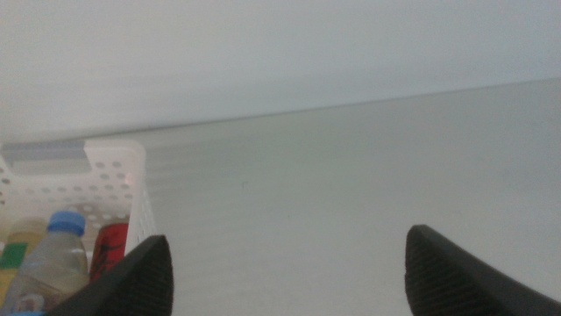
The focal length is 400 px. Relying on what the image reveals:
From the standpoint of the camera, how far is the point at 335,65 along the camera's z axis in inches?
22.08

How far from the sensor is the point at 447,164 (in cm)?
57.3

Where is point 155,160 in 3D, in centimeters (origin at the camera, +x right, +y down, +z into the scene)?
(-17.8, 0.3, 56.9)

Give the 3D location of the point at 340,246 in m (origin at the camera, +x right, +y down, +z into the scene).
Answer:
(0.074, 0.108, 0.487)

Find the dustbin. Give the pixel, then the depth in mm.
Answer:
[110, 171], 383 mm

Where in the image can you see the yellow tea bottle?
[16,257]

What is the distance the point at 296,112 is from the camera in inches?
24.72

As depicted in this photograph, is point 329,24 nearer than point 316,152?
Yes

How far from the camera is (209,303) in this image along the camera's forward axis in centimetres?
43.7

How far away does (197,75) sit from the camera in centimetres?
52.8

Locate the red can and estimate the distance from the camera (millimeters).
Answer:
(110, 247), 397 millimeters

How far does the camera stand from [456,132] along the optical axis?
1.989ft

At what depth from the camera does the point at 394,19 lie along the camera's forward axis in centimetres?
52.0

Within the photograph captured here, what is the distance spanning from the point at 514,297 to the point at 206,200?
1.556 feet

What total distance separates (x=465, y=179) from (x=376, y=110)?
16.7 centimetres

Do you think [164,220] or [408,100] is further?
[408,100]

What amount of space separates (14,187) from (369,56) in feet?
1.493

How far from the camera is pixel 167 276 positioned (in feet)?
0.367

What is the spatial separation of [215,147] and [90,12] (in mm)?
235
